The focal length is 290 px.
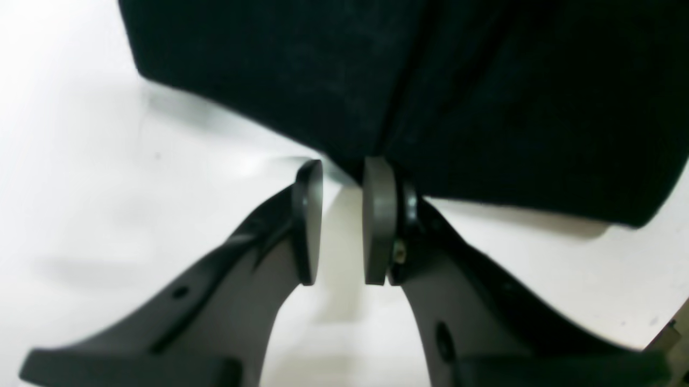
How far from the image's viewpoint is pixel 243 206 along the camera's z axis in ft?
0.413

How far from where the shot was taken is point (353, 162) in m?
0.119

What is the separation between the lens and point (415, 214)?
0.280 ft

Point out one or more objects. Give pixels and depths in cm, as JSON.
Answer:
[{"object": "fabric", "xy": [376, 70], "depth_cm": 10.8}]

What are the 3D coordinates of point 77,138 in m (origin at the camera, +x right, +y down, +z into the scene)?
(-0.113, -0.024, 0.119)

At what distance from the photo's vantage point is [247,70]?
106mm

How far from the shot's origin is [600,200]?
11.6cm

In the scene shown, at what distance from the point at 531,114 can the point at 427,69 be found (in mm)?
43

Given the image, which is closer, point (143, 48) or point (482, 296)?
point (482, 296)

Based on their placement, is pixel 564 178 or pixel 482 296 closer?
pixel 482 296

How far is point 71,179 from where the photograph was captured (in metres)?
0.127

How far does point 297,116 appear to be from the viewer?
11.2 cm

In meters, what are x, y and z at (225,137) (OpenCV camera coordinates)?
(-0.050, -0.024, 0.116)

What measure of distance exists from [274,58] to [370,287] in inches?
4.12

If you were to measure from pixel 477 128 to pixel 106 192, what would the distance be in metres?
0.159

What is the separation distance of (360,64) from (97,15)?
0.312ft

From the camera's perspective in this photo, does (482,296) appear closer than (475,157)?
Yes

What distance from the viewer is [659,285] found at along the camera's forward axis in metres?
0.127
